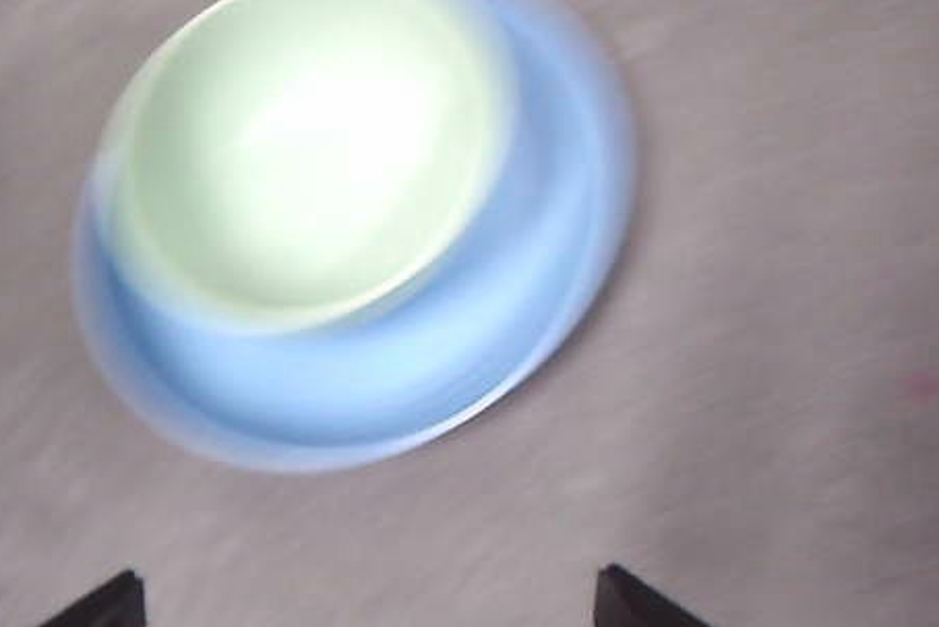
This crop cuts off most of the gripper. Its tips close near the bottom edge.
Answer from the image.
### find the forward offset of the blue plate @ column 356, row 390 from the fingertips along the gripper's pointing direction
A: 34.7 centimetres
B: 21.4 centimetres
B

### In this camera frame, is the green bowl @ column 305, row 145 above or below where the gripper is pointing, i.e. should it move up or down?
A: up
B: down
A

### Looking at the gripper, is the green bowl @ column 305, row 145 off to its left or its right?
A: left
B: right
A

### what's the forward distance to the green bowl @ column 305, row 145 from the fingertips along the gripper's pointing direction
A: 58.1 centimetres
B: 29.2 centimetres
B

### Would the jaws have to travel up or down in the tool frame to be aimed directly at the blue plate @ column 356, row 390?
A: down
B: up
A

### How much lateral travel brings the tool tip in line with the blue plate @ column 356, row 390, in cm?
0.4 centimetres to the left

